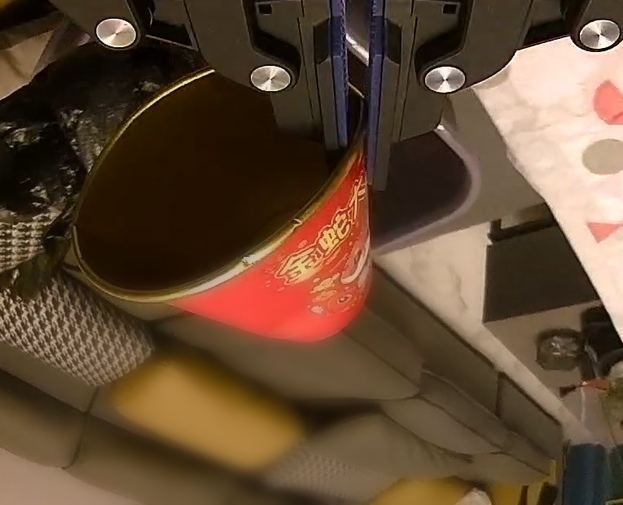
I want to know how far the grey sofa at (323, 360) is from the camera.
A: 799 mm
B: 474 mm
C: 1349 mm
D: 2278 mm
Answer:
C
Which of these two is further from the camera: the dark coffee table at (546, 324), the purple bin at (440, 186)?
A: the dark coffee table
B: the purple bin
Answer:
A
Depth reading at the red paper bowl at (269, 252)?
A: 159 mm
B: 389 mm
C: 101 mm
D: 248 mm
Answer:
C
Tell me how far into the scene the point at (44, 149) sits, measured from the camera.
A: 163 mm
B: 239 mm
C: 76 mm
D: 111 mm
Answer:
A
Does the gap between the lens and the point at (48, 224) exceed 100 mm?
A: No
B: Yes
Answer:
B
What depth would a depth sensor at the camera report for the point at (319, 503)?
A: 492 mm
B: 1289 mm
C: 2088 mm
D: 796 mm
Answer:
C
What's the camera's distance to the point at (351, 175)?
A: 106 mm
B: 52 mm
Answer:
A
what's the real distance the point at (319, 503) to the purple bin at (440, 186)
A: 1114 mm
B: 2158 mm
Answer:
B
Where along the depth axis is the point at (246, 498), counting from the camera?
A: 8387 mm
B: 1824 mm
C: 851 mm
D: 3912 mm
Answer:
B
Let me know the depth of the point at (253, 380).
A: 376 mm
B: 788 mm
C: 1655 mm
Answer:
C
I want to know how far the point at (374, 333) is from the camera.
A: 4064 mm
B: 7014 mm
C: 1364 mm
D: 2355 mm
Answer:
C
